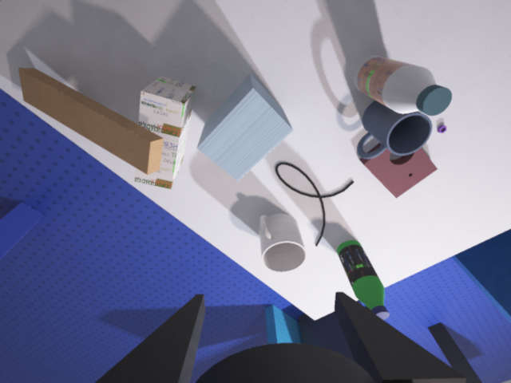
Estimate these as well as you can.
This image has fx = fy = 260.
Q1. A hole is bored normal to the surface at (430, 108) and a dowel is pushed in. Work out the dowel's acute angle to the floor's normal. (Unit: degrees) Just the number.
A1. 0

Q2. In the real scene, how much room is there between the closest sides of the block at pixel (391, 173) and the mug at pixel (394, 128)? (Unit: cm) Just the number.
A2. 1

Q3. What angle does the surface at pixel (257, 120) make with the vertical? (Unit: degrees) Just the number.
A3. 90

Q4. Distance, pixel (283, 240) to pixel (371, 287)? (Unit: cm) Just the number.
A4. 21

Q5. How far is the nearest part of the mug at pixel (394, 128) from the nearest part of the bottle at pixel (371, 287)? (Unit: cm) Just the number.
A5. 25

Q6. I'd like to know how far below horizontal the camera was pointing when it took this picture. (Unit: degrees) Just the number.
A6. 56

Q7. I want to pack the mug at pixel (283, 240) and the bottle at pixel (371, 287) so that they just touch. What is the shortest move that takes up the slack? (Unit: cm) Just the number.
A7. 12

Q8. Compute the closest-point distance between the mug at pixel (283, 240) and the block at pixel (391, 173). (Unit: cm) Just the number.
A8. 18

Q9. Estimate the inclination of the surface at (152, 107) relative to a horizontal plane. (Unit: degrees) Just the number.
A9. 0

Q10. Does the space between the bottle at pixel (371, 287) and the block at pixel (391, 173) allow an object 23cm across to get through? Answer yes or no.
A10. no

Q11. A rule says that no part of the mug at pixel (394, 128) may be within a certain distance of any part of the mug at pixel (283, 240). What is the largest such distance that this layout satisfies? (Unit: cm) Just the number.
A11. 19

